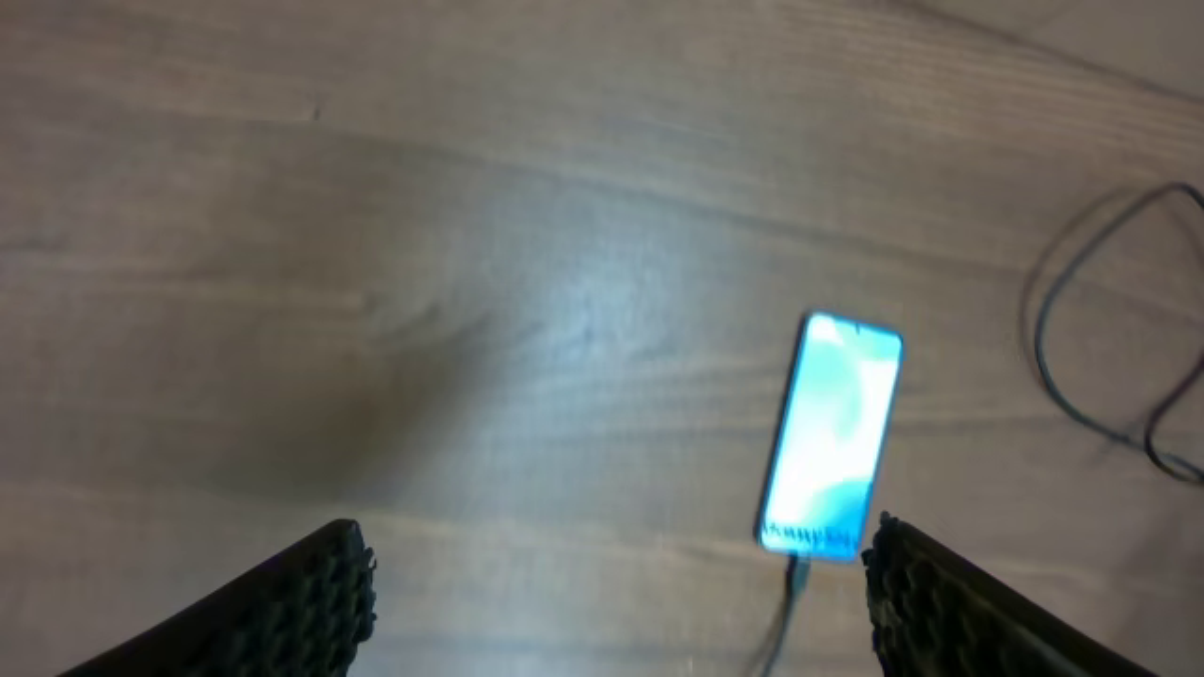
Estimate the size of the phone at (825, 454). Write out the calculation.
True size ≈ 15.8 cm
Edges: (802, 555), (856, 322)
Size in the image = sqrt((856 - 802)^2 + (555 - 322)^2) = 239 px
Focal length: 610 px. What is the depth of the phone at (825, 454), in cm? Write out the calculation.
Depth = focal length * true size / size in the image = 610 * 15.8 / 239 = 40.3 cm
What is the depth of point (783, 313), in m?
0.400
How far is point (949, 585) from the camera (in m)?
0.075
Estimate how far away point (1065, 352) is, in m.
0.456
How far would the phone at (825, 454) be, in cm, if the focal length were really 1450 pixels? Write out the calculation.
Depth = focal length * true size / size in the image = 1450 * 15.8 / 239 = 95.9 cm
